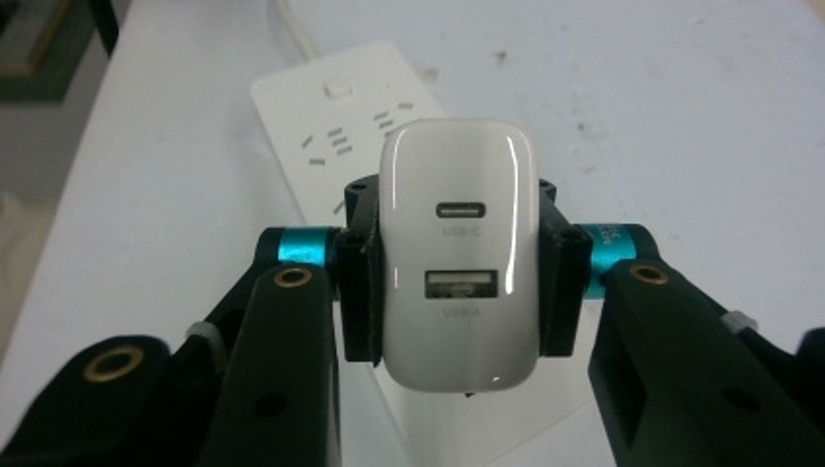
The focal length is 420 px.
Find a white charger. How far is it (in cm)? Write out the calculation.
Pixel: (460, 178)
Endpoints: (459, 121), (459, 392)
Size in the image = 392 - 121 = 271 px
Real size ≈ 6.2 cm
Distance = focal length · real size / size in the image = 420 · 6.2 / 271 = 9.6 cm
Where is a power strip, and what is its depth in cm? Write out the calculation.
Pixel: (333, 104)
Endpoints: (281, 161), (428, 94)
Size in the image = √((428 - 281)² + (161 - 94)²) = 162 px
Real size ≈ 8.3 cm
Distance = focal length · real size / size in the image = 420 · 8.3 / 162 = 21.5 cm
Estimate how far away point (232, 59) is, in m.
0.28
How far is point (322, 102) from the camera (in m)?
0.22
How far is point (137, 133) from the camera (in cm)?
24.5
